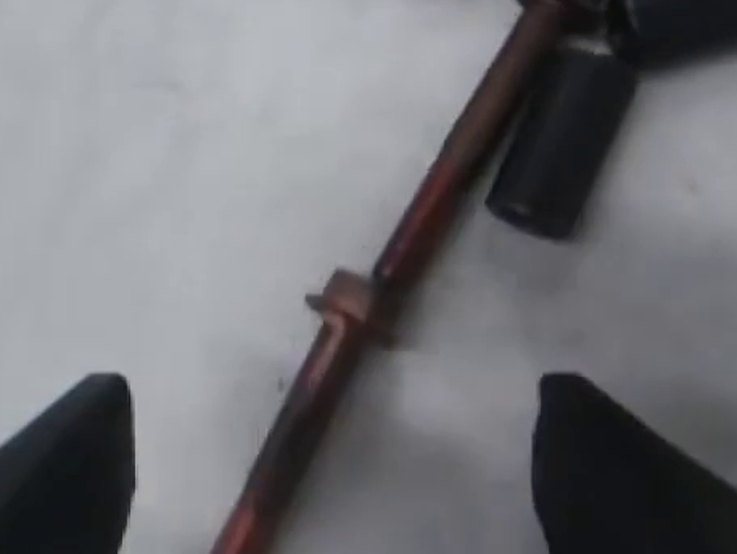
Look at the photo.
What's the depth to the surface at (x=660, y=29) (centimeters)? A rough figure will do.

~15 cm

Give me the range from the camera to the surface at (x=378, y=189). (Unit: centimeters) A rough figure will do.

~17 cm

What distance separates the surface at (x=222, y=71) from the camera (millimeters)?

~176 mm

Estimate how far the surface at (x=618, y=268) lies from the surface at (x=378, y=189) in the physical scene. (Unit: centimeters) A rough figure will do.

~5 cm

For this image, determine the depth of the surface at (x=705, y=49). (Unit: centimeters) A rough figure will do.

~15 cm

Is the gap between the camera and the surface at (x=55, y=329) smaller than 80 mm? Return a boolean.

False

